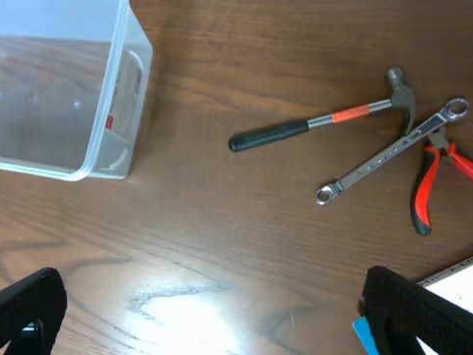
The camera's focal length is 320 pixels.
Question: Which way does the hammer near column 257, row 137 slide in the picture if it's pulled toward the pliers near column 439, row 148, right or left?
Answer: Right

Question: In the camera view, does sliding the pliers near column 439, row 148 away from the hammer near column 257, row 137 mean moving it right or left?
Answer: Right

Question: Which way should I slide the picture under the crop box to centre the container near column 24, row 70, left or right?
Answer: Right

